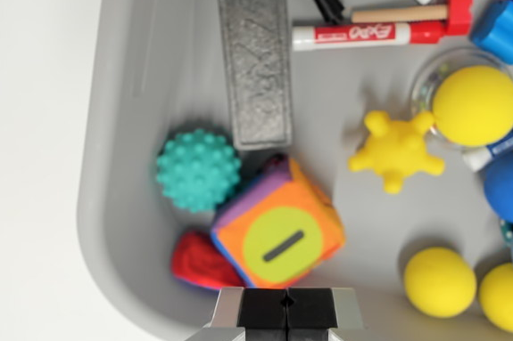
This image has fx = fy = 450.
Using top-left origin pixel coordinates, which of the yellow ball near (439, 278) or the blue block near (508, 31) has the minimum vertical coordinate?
The blue block
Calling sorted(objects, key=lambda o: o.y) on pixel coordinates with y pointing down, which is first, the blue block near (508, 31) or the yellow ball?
The blue block
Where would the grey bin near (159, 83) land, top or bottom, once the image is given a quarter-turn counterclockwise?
Bottom
